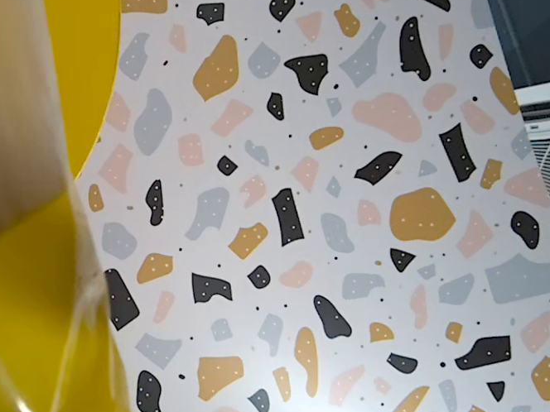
[request] Work out how far the spot at pixel (311,387) is from the camera's viewpoint. Measure in inches.
[reply] About 24.5 inches.
[request] How far away from the viewer does the spot at pixel (249,60) sit? Measure in inches.
[reply] About 22.9 inches.
[request] What is the true 3D distance from the spot at pixel (388,67) to the spot at pixel (296,173)? Measure in inches.
[reply] About 5.2 inches.
[request] What's the range from the camera to the spot at pixel (296,173)? Measure in inches.
[reply] About 23.9 inches.
